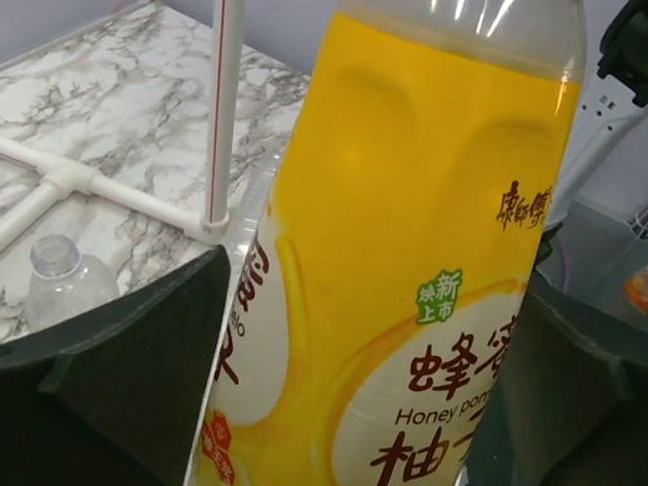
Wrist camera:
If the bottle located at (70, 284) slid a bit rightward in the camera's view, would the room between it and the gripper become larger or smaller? smaller
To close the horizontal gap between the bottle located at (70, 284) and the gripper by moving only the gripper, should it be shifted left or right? left
